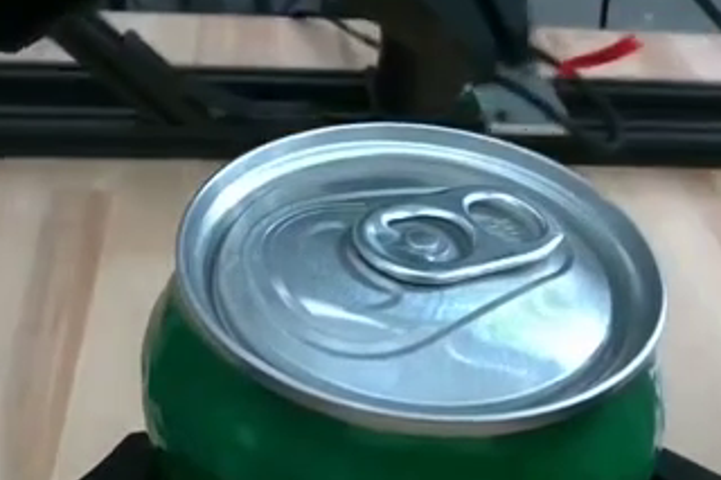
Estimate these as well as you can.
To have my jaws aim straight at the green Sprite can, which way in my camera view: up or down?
Up
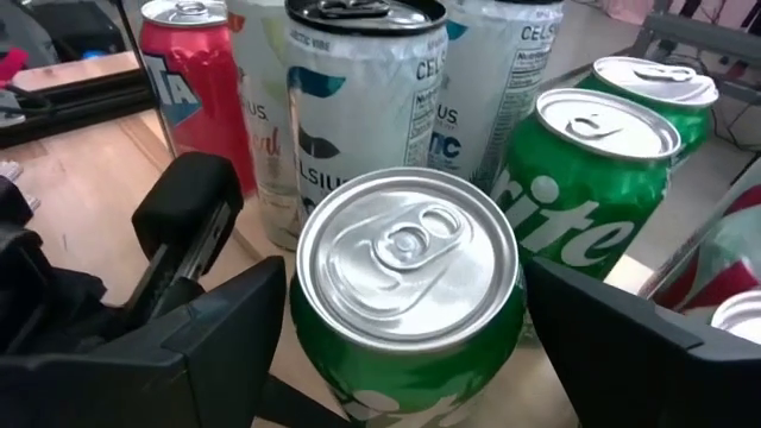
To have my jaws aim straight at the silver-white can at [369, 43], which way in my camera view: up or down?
Up
